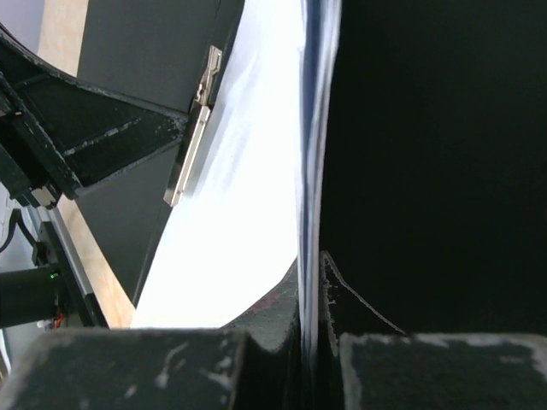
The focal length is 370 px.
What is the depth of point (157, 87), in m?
0.29
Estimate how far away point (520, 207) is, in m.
0.13
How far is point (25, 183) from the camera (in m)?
0.18
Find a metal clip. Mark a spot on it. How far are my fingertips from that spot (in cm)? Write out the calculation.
Where the fingertips would meet: pixel (314, 258), depth ≈ 14.9 cm
Metal clip: pixel (199, 111), depth ≈ 23.7 cm
Forward = object depth − fingertip depth = 23.7 − 14.9 = 8.8 cm
Right of the fingertips ≈ -7.6 cm
Down from the fingertips ≈ -8.2 cm
Distance = √(forward² + right² + down²) = √(8.8² + (-7.6)² + (-8.2)²) = 14.2 cm
